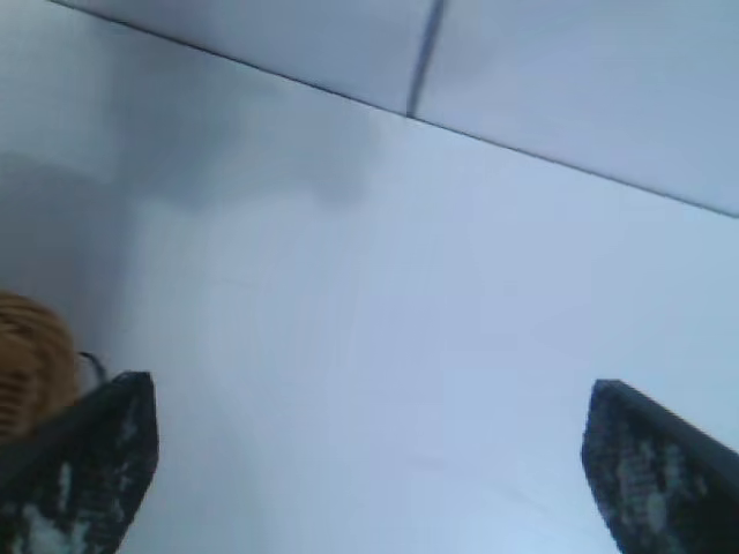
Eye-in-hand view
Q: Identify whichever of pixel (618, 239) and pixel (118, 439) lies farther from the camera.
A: pixel (618, 239)
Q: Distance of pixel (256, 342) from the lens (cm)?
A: approximately 31.0 cm
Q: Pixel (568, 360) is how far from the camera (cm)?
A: approximately 31.4 cm
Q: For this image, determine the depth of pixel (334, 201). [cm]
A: approximately 33.1 cm
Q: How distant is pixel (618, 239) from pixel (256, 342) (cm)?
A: approximately 20.5 cm
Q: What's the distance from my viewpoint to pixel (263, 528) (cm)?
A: approximately 28.6 cm
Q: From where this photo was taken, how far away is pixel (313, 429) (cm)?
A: approximately 29.8 cm
